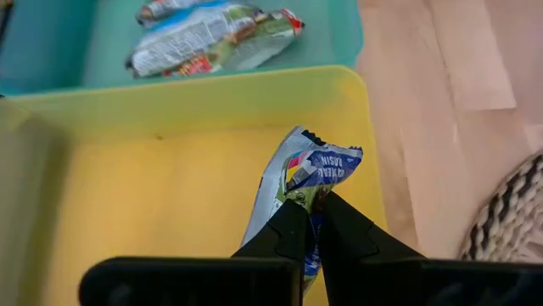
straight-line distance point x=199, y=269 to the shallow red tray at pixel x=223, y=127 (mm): shallow red tray not found
yellow tray in view: yes
